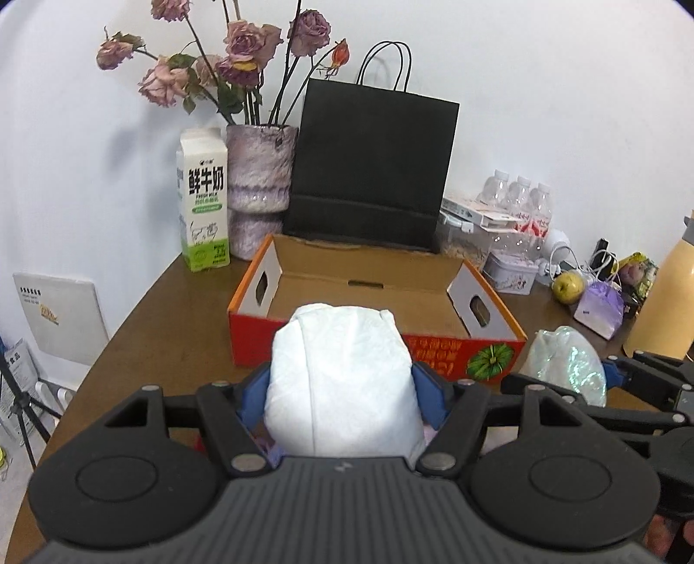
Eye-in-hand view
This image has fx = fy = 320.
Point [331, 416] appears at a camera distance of 12 cm.
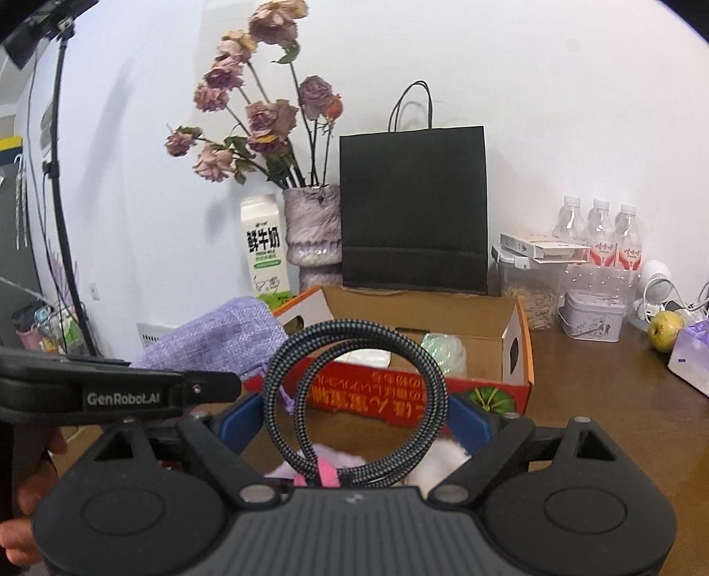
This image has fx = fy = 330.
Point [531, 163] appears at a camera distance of 49 cm.
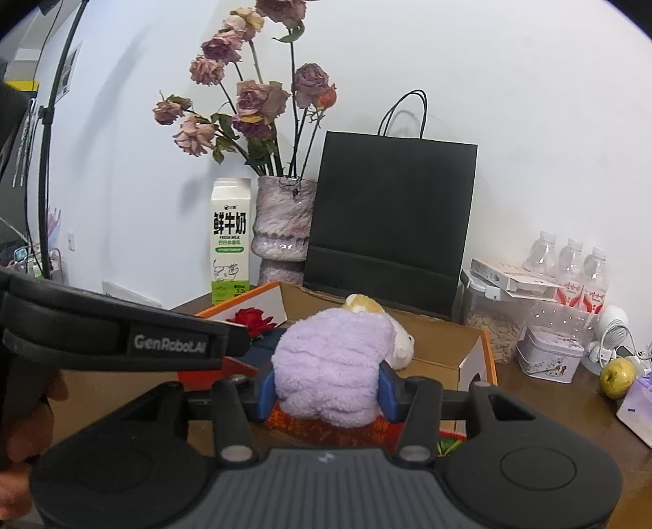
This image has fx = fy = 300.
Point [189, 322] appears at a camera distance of 9 cm.
